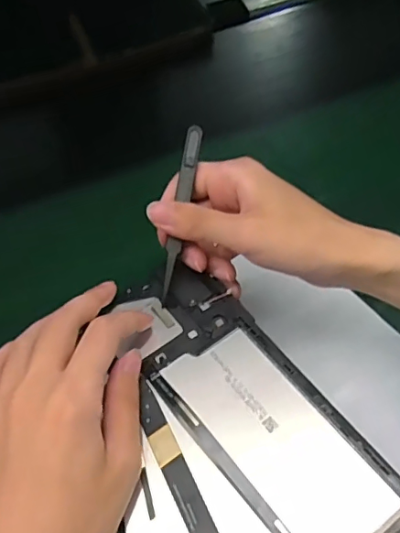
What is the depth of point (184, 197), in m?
0.321
